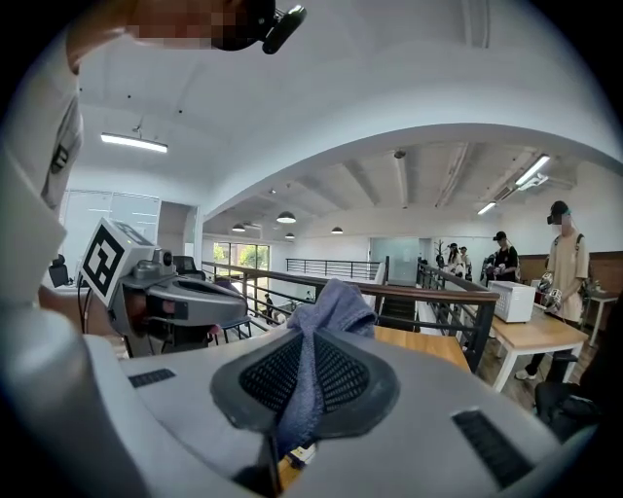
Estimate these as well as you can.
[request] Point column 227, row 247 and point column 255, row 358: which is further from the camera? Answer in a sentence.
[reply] Point column 227, row 247 is farther.
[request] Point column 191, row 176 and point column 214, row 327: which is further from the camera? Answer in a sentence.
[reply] Point column 191, row 176 is farther.
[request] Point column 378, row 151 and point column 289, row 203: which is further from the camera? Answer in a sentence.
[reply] Point column 289, row 203 is farther.
